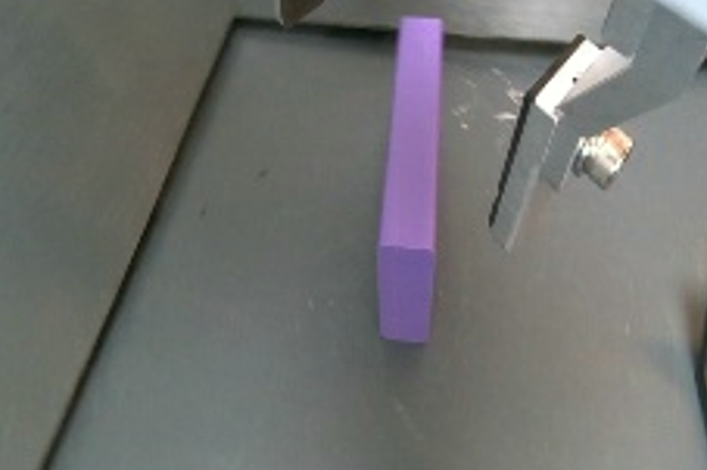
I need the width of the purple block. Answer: Roughly 1.7 centimeters
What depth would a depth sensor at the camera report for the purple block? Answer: Roughly 18.4 centimeters
